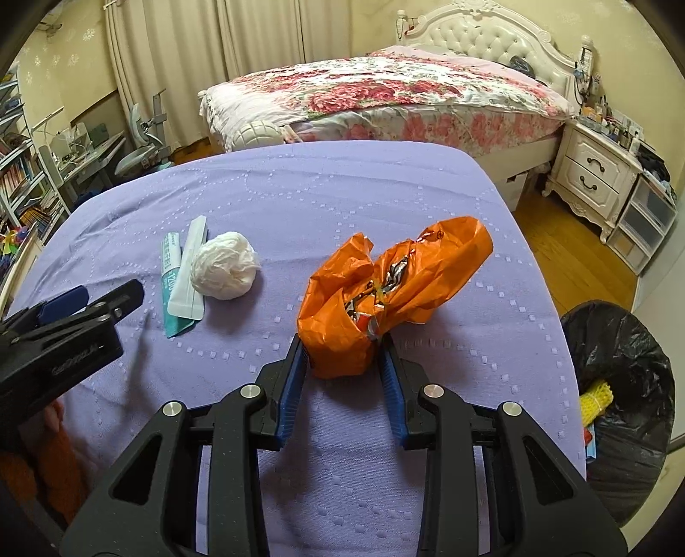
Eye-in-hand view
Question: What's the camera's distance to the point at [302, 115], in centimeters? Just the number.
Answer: 43.0

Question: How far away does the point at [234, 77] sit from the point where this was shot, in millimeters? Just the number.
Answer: 1823

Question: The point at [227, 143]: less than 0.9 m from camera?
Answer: Yes

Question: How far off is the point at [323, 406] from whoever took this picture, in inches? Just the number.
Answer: 4.2

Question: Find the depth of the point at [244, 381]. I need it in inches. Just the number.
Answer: 4.6

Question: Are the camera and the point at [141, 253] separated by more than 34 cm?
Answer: No

